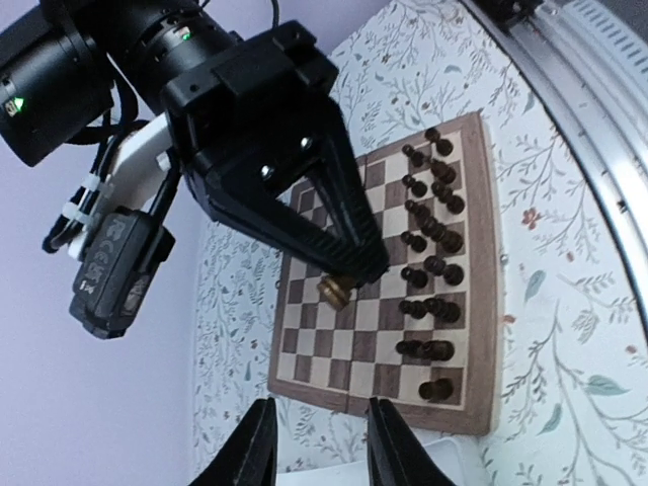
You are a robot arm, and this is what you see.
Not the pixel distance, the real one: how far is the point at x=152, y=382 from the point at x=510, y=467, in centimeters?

approximately 64 cm

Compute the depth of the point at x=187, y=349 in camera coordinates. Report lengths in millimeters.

approximately 684 mm

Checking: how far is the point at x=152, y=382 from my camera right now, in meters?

approximately 0.60 m

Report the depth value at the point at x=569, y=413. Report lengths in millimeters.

approximately 184 mm

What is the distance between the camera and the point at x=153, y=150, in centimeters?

approximately 13 cm

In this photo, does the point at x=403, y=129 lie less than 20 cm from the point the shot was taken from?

no

